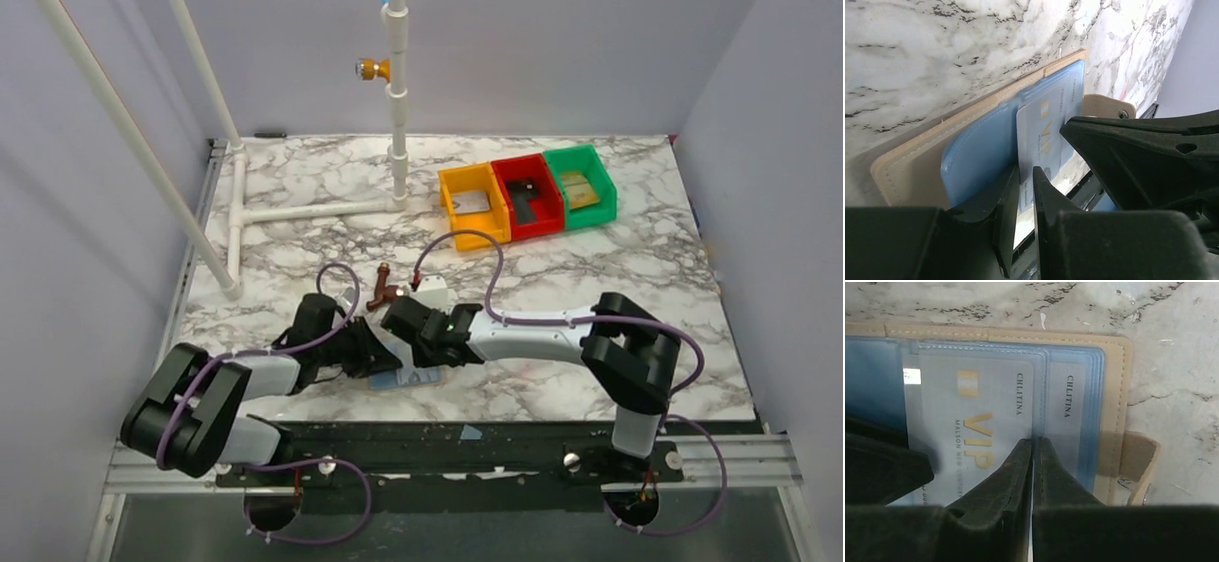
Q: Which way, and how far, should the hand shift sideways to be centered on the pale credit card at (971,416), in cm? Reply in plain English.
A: I need to move sideways to line up with the pale credit card at (971,416), and the move is 2.8 centimetres to the left.
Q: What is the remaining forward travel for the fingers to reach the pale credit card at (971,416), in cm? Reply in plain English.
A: Counting only the direction the gripper points, the pale credit card at (971,416) is ahead of the jaw tips by 1.2 centimetres.
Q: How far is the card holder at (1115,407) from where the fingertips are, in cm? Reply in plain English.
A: Straight-line range from the fingertips to the card holder at (1115,407): 3.8 centimetres.
